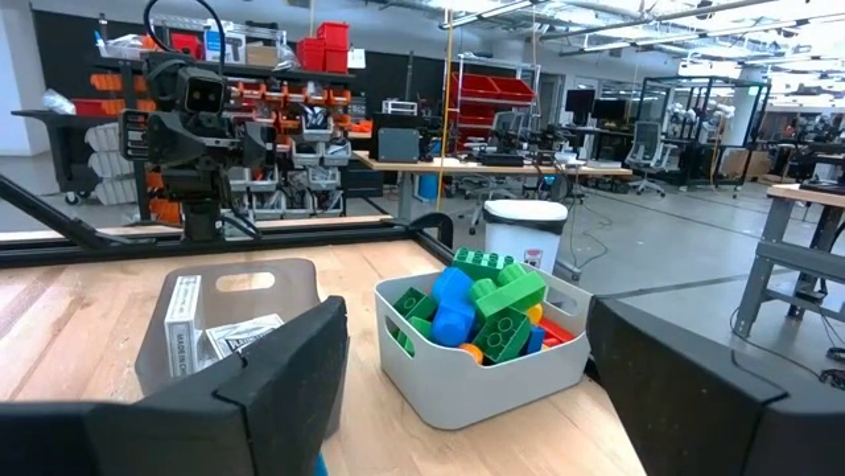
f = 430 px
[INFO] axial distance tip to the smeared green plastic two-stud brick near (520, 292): 0.241 m.
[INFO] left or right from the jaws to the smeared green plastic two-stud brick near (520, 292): Right.
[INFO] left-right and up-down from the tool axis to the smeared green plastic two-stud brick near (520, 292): Right by 0.073 m; down by 0.121 m.
